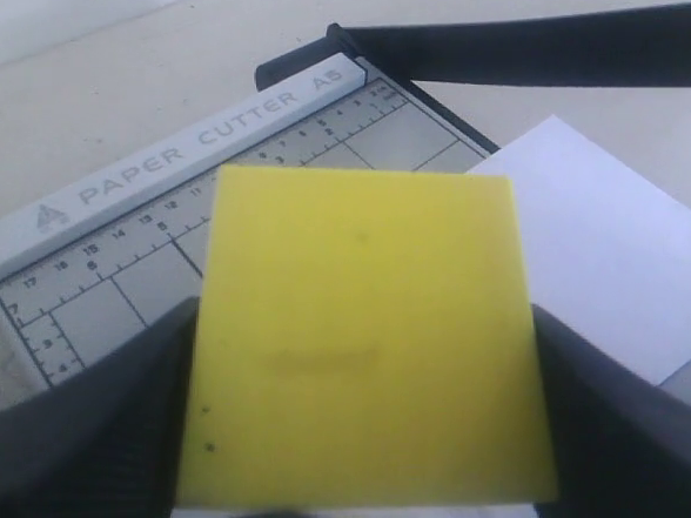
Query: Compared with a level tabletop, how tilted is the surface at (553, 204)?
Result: 1 degree
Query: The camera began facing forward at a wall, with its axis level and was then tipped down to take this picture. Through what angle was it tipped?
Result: 58 degrees
